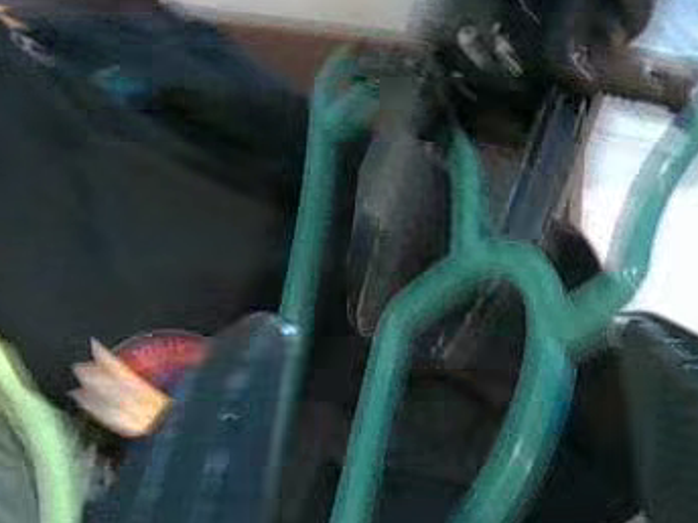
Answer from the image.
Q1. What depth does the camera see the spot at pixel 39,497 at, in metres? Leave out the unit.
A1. 0.377

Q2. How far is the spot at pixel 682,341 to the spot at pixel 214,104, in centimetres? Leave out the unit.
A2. 36.9

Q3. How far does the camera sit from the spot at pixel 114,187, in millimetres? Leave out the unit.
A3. 418

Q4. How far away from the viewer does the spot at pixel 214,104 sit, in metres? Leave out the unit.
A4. 0.446

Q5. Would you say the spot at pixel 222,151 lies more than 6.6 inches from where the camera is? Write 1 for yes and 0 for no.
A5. 1

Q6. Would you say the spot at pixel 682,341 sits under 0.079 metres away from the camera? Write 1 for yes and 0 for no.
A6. 0

